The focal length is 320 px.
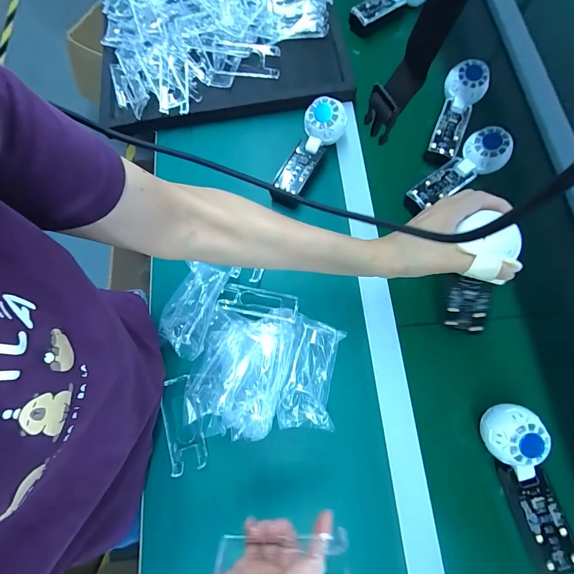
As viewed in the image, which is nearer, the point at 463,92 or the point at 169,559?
the point at 169,559

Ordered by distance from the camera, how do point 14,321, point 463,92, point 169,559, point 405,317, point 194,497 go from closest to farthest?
point 14,321 → point 169,559 → point 194,497 → point 405,317 → point 463,92

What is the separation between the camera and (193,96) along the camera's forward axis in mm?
541

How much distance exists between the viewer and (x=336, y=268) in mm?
308

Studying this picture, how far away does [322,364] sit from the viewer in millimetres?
426

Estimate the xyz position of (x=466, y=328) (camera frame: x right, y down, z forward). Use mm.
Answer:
(224, 52, 395)

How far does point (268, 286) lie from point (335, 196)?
222 mm

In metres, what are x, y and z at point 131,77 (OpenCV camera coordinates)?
(-0.273, -0.366, 0.554)

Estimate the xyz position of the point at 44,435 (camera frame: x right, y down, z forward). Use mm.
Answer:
(-123, 75, 160)

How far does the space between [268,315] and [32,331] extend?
28.0cm

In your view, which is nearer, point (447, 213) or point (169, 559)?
point (447, 213)

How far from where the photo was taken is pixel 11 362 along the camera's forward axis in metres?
0.15

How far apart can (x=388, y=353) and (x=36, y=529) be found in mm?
366

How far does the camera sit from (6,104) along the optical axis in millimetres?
149

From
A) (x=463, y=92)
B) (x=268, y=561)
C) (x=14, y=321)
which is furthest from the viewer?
(x=463, y=92)

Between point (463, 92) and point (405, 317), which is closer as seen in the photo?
point (405, 317)

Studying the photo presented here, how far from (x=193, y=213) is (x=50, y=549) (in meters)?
0.25

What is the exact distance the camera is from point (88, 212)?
0.20 m

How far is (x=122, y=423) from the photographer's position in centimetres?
25.0

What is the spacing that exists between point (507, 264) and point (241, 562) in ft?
1.14

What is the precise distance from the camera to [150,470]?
0.38 meters

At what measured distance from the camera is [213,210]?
11.17 inches

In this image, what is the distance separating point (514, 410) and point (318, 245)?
0.30m
